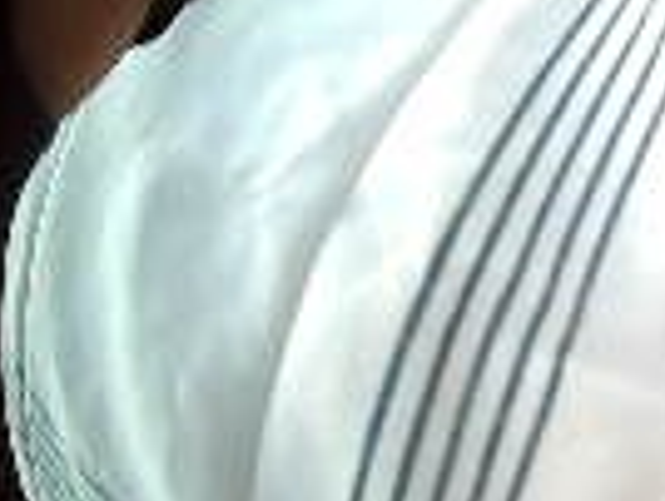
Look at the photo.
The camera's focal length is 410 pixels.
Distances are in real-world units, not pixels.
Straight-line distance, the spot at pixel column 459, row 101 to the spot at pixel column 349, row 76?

It comes to 4 cm.

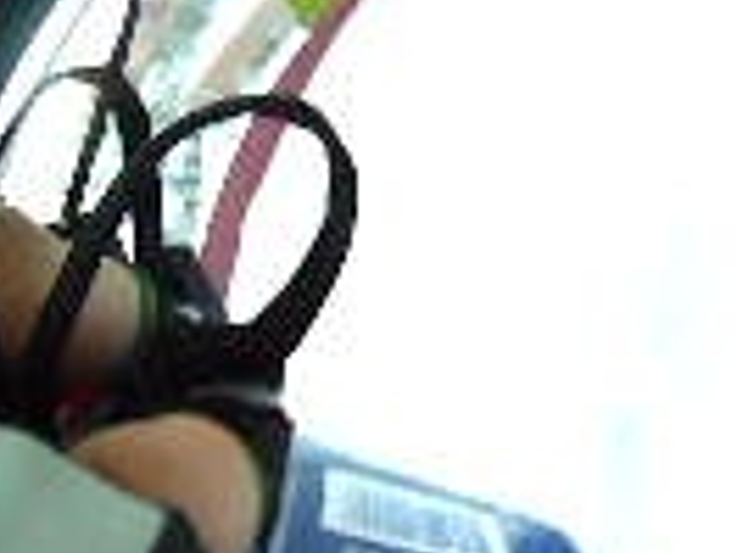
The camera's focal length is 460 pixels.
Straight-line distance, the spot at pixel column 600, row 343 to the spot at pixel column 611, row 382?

It comes to 2 cm.

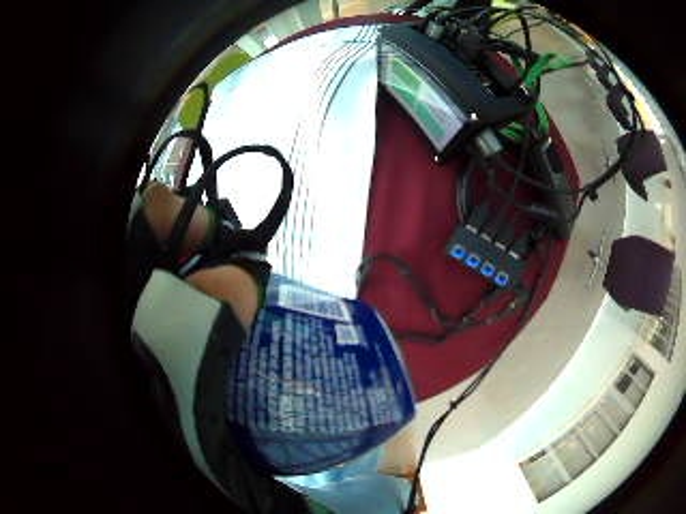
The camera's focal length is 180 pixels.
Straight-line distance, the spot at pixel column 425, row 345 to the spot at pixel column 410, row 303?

It comes to 8 cm.

